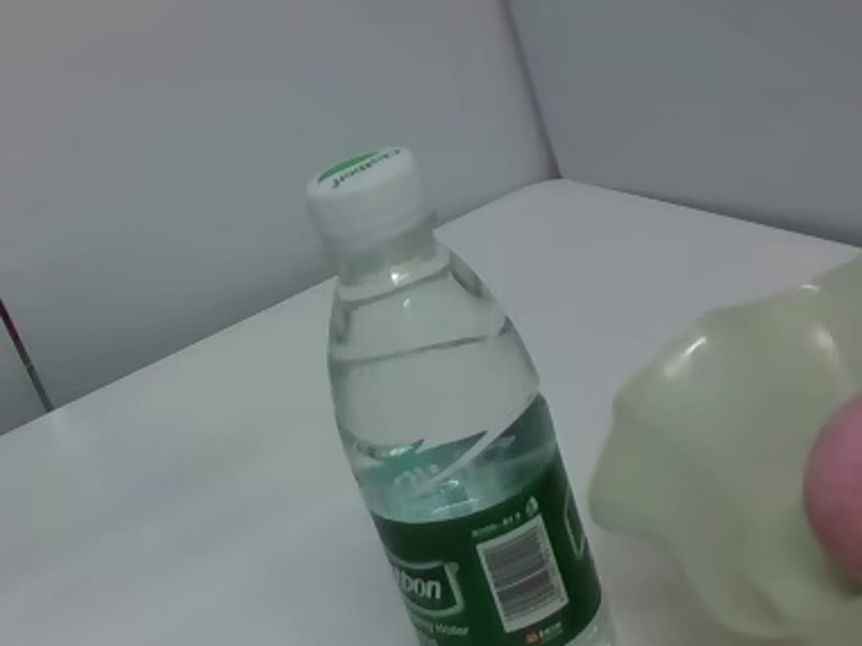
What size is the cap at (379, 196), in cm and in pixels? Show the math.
True span ≈ 3.0 cm
Endpoints: (313, 218), (421, 183)
Span in the image = √((421 − 313)² + (218 − 183)²) = 114 px
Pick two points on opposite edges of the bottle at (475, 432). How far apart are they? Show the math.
True span ≈ 5.8 cm
Endpoints: (356, 475), (548, 407)
Span in the image = √((548 − 356)² + (475 − 407)²) = 204 px
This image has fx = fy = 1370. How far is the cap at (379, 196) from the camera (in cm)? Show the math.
Distance = focal length × true span / span in the image = 1370 × 3.0 / 114 = 36.1 cm
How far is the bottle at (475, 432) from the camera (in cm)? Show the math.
Distance = focal length × true span / span in the image = 1370 × 5.8 / 204 = 39.0 cm
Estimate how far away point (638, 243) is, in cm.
73.0
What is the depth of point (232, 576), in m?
0.56
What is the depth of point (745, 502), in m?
0.46
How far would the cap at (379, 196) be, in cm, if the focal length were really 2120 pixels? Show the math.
Distance = focal length × true span / span in the image = 2120 × 3.0 / 114 = 55.8 cm
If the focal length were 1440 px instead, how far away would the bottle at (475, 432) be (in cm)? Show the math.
Distance = focal length × true span / span in the image = 1440 × 5.8 / 204 = 40.9 cm
